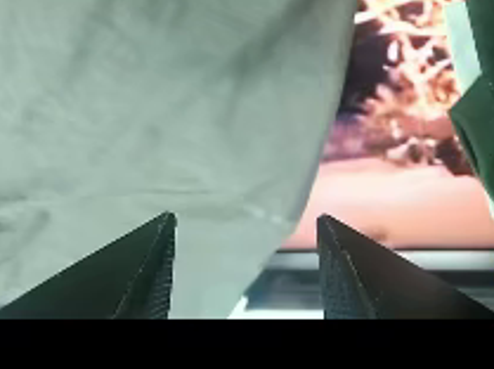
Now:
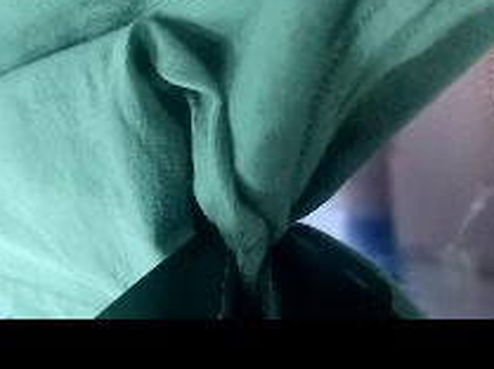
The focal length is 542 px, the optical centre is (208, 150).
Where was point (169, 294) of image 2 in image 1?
on the gripper
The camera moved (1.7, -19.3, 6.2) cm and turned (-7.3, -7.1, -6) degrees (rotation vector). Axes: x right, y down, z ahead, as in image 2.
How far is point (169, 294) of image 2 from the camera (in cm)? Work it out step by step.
Same point in image 1: it moves with the camera, so can't triangulate
Depth by eye ≈ 10.6 cm
